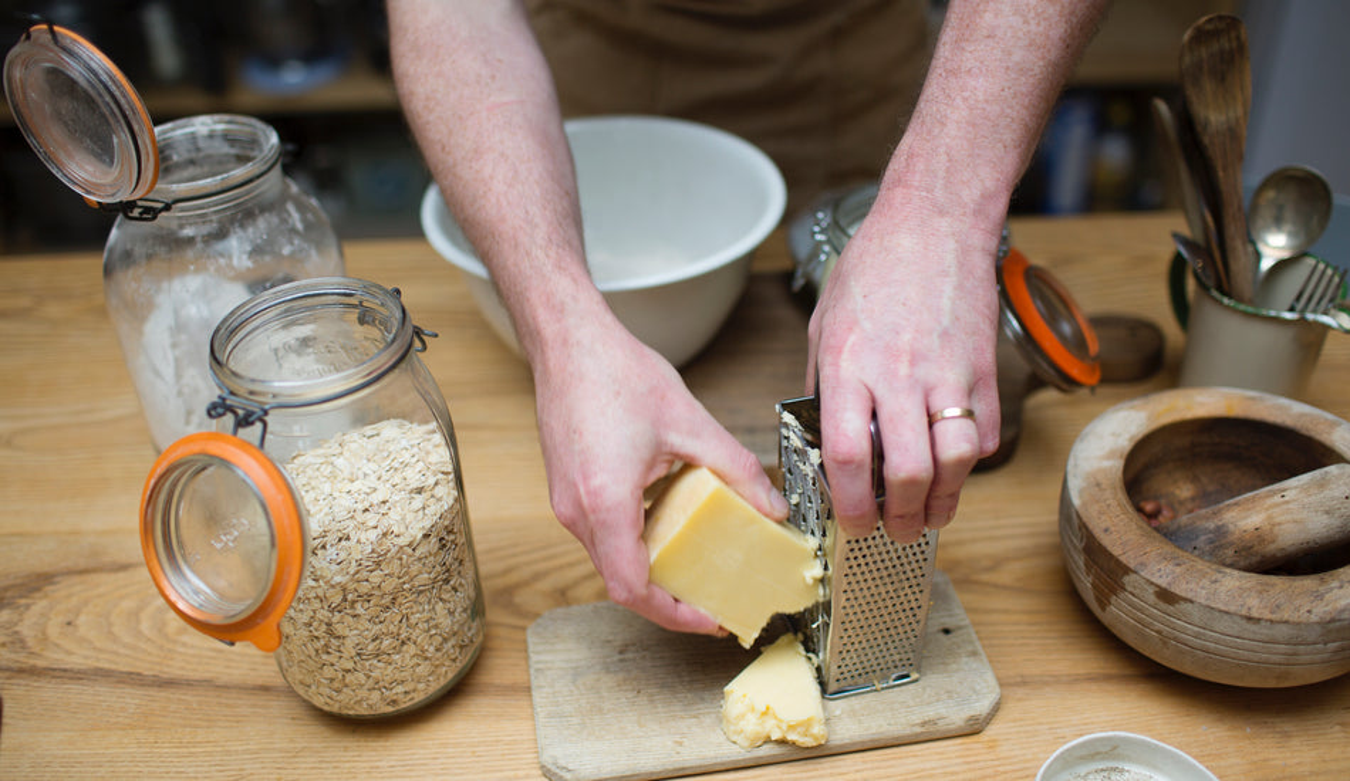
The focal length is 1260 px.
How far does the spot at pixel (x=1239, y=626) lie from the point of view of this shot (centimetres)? The camera is 58.0 centimetres from the spot at pixel (x=1239, y=626).
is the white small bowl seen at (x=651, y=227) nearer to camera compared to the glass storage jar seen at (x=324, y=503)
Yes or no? no
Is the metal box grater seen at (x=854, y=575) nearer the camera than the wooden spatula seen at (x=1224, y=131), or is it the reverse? The metal box grater sits closer.
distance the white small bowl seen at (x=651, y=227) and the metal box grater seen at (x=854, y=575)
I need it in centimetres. About 40.3 centimetres.
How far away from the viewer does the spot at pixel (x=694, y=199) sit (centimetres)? Estimated at 90.7 centimetres.
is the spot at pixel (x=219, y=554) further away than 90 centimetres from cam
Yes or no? no
